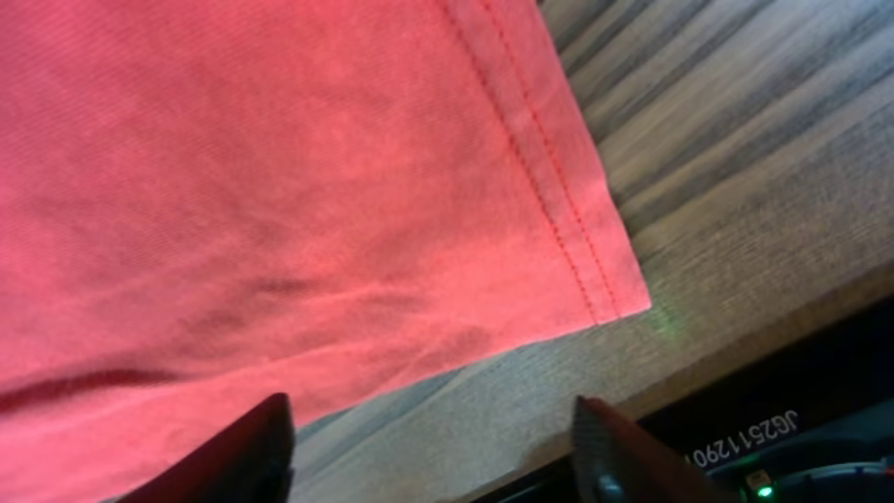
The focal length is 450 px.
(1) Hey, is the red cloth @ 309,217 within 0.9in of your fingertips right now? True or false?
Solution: False.
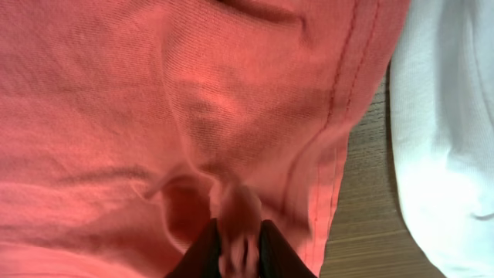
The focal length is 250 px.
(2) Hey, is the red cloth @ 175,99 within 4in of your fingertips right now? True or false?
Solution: True.
